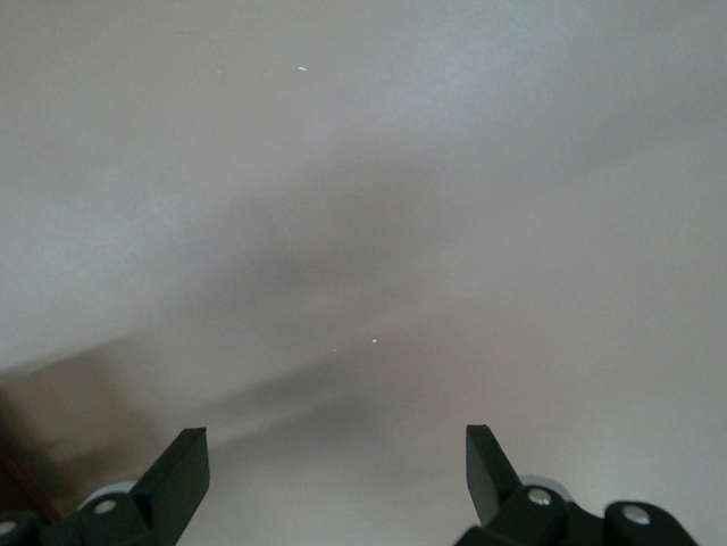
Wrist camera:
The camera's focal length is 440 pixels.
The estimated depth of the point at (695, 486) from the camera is 499mm.
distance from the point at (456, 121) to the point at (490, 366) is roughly 254mm
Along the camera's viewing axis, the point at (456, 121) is 392mm out.
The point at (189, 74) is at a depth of 397mm.
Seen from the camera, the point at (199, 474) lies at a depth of 156mm.
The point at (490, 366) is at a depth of 470mm.
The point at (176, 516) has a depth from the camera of 128mm.
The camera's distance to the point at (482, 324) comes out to 455mm.
